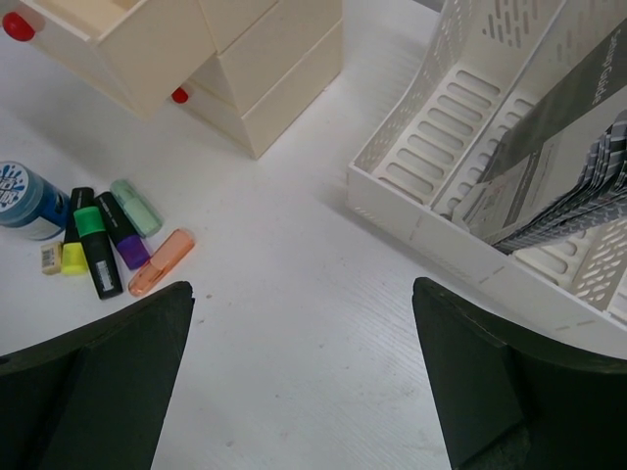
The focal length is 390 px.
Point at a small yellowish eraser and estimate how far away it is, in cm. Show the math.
Location: (51, 252)
Endpoints: (51, 243), (51, 274)
Size in the image = 274 − 243 = 31 px
Physical size ≈ 3.5 cm
Distance = focal length × physical size ÷ size in the image = 390 × 3.5 ÷ 31 = 44.0 cm
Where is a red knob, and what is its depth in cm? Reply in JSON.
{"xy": [24, 28], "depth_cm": 27.8}
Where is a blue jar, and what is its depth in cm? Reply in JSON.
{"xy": [33, 208], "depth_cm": 39.6}
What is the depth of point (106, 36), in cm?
22.6
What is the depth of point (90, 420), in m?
0.082
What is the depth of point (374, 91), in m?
0.490
